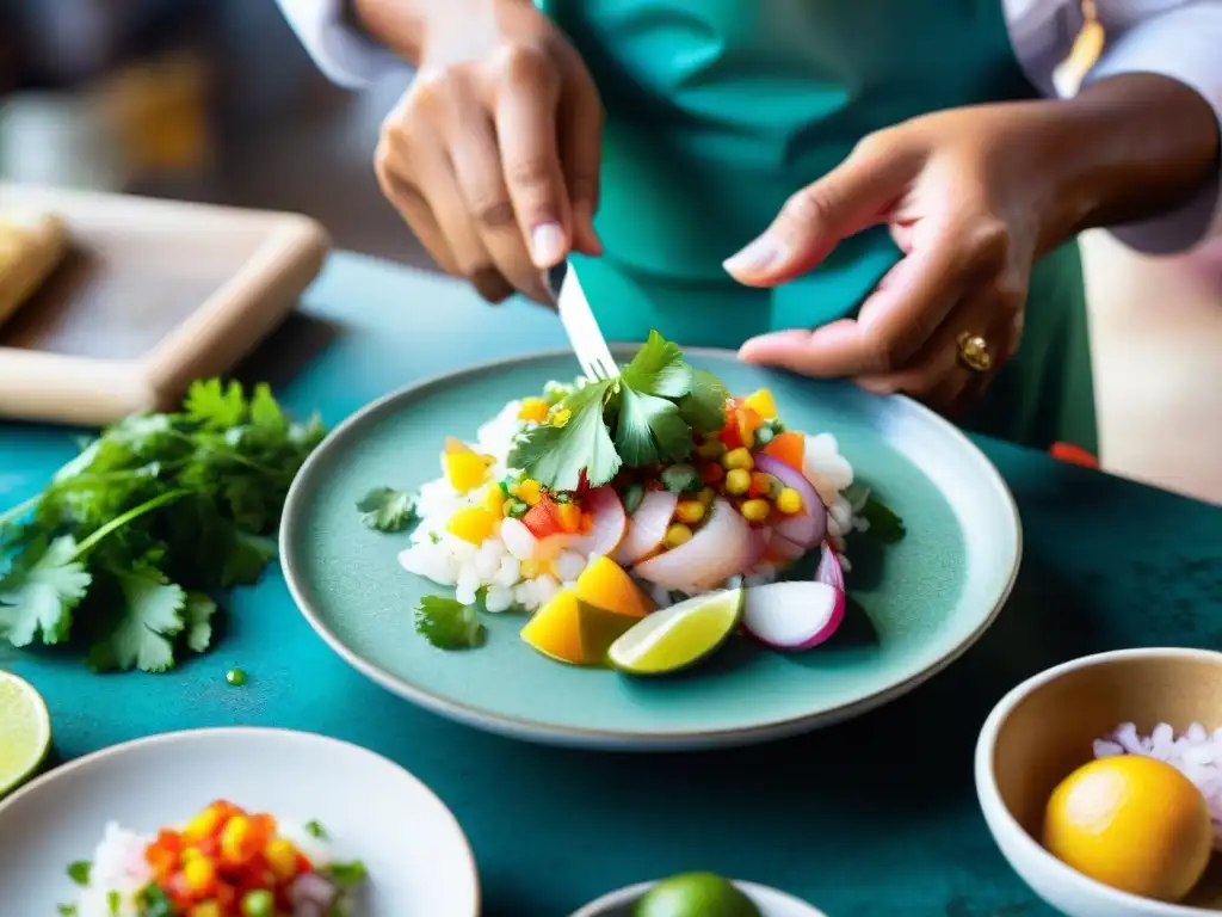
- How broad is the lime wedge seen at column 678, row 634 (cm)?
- roughly 2.1 cm
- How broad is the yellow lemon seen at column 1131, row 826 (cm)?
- roughly 5.2 cm
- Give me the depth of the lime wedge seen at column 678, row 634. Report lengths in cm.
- roughly 69.3 cm
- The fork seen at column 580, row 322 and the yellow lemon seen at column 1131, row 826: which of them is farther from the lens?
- the fork
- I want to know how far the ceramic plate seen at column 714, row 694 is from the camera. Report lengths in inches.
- roughly 26.9 in
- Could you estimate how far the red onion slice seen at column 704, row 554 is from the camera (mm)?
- roughly 722 mm
